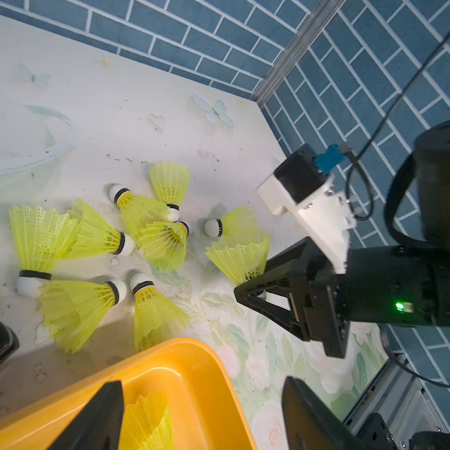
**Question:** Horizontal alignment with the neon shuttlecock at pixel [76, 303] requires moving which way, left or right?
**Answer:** left

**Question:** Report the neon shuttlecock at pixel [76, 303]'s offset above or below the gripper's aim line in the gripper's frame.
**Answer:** down: 5.4 cm

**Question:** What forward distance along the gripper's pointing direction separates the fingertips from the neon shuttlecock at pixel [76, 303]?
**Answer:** 10.8 cm

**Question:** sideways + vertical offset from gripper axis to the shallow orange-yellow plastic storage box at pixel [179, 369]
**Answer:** left: 2.6 cm / down: 16.0 cm

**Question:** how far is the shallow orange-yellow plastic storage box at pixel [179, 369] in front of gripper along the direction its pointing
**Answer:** 13.0 cm

